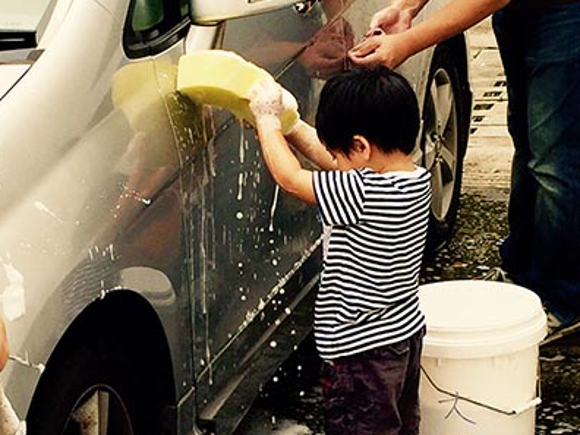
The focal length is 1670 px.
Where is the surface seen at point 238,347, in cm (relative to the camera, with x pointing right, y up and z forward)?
(-13, -32, 409)

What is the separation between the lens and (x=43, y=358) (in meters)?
3.01

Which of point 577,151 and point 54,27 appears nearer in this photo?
point 54,27

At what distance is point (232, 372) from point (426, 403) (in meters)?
0.57

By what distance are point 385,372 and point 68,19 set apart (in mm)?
1138

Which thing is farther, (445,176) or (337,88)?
(445,176)

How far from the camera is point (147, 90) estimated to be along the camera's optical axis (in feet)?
11.7

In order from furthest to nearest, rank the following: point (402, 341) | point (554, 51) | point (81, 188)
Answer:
point (554, 51)
point (402, 341)
point (81, 188)

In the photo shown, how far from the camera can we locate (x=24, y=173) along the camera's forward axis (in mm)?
3085

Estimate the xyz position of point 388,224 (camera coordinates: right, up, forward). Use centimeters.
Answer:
(22, -2, 375)

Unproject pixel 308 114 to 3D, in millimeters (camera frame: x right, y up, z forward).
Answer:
(48, 275, 4517)

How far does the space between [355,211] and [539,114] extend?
1767 millimetres

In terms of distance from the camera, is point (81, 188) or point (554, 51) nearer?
point (81, 188)

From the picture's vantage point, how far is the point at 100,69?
3.39m

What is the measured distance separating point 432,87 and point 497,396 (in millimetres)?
1802

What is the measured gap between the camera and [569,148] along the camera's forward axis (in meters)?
5.38

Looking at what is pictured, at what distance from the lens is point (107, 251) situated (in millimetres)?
3280

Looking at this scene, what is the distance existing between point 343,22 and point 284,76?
58 cm

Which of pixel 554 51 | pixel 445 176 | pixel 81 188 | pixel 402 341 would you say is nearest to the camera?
pixel 81 188

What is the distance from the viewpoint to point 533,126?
541cm

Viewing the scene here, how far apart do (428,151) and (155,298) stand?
2.52 metres

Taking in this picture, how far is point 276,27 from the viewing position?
14.1 feet

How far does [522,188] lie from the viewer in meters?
5.71
